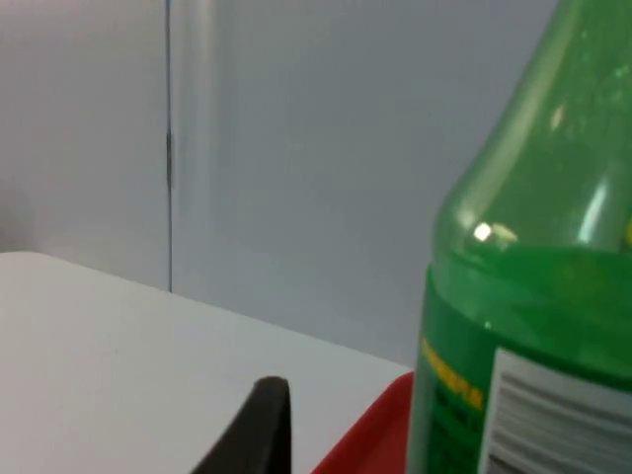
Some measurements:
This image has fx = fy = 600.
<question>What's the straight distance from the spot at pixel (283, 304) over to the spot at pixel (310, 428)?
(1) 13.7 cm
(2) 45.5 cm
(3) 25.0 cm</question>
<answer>(1) 13.7 cm</answer>
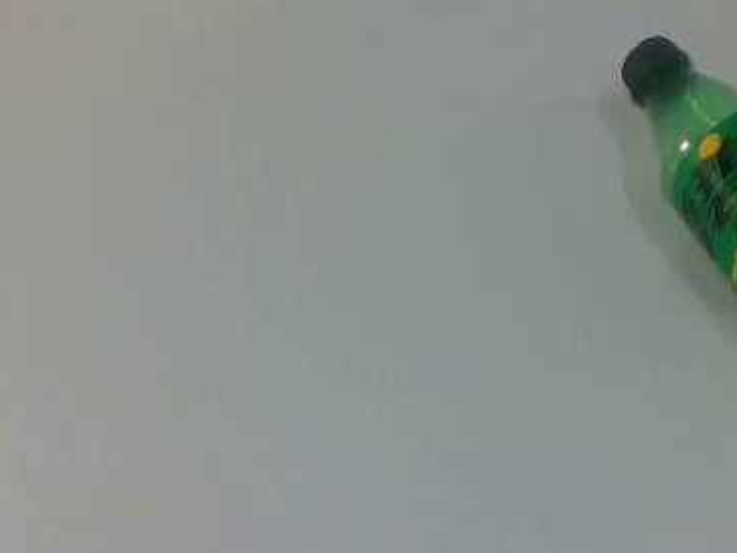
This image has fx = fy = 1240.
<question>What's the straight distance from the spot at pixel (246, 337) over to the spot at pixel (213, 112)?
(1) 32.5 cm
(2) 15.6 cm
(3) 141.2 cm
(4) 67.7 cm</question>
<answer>(2) 15.6 cm</answer>
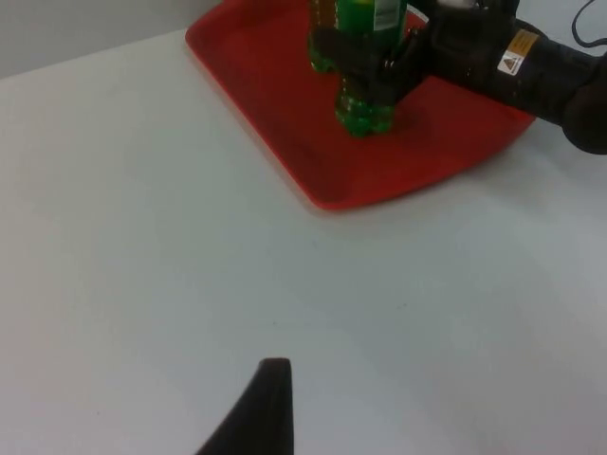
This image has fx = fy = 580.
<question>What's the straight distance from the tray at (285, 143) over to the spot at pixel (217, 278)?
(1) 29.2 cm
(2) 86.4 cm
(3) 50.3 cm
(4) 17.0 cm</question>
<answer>(4) 17.0 cm</answer>
